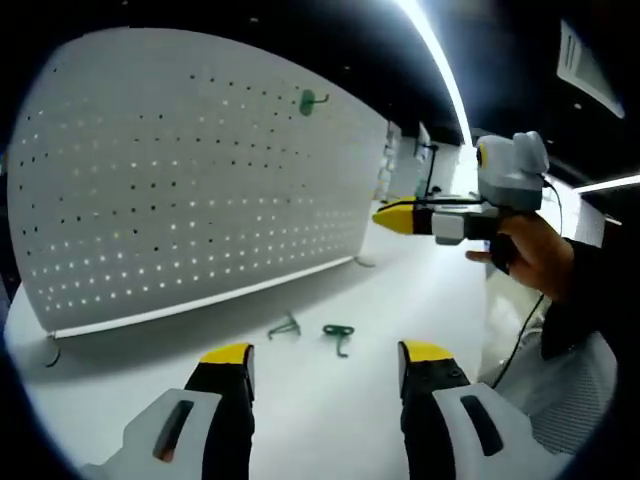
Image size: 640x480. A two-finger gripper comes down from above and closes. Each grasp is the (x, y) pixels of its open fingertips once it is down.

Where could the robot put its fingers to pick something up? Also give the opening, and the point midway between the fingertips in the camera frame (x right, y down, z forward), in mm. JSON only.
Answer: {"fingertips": [[311, 328], [363, 336]], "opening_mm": 75, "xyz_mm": [20, 125, 282]}

